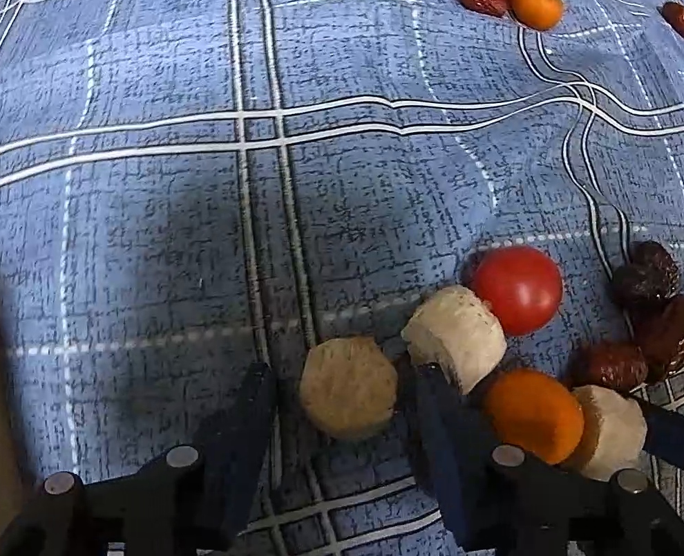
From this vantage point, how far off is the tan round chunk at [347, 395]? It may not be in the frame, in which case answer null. 11.2 cm
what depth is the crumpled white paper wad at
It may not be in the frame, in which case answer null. null
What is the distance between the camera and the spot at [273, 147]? 15.3 cm
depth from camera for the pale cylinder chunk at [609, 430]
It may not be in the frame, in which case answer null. 10.7 cm
